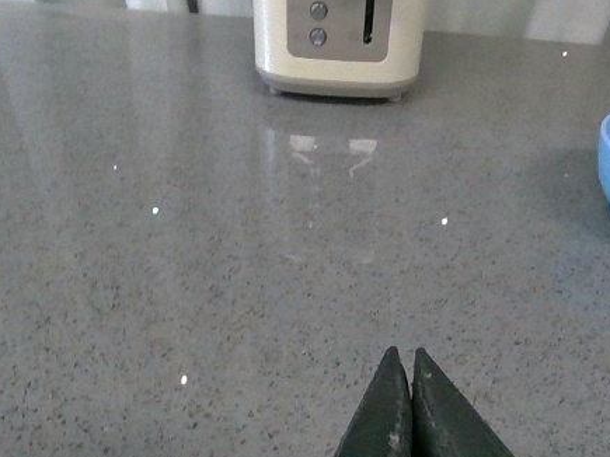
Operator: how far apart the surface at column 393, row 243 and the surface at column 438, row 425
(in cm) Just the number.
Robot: 27.3
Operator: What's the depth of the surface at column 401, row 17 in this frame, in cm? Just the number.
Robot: 45.7
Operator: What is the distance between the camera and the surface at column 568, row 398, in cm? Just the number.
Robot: 24.3
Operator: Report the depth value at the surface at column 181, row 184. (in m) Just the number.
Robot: 0.408
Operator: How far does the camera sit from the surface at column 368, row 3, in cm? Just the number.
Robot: 45.2
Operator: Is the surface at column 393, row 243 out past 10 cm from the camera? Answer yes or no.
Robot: yes
